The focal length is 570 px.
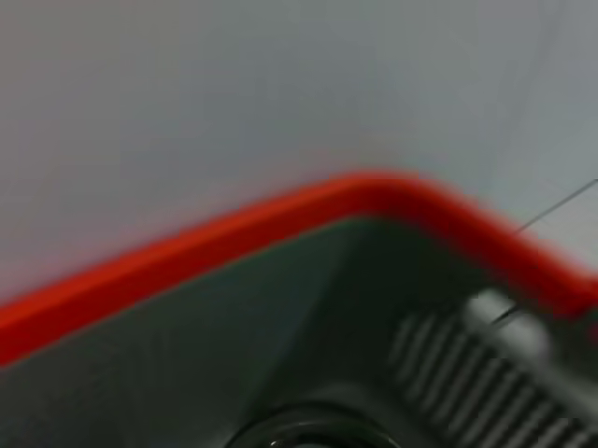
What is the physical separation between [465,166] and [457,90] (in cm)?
8.6

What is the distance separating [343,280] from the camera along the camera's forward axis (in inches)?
12.98

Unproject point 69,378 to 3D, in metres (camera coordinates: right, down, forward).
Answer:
(-0.097, 0.066, 0.250)

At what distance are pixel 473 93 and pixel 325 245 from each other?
13.0 centimetres

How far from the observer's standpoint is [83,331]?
237mm

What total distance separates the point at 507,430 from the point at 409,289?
0.302ft

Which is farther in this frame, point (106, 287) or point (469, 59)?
point (469, 59)

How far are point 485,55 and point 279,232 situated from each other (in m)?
0.156

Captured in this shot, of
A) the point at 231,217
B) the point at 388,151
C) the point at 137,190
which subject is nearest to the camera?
the point at 137,190

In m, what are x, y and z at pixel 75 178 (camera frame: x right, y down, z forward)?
(-0.076, -0.017, 0.201)

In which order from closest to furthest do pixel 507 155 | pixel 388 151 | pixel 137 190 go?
1. pixel 137 190
2. pixel 388 151
3. pixel 507 155

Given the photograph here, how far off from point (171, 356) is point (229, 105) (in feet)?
0.448

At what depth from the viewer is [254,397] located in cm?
38.3

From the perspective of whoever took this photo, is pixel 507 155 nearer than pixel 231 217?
No

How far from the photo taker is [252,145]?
24.6 cm

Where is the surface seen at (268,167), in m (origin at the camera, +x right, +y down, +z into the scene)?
(-0.011, -0.028, 0.263)

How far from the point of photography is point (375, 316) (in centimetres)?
34.3

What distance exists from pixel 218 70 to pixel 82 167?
5.9cm

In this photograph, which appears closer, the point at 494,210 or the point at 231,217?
the point at 231,217

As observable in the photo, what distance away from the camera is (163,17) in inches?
7.08

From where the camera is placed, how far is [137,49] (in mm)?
182

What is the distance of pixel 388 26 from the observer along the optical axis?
0.251 metres

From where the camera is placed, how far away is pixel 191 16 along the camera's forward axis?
186 mm
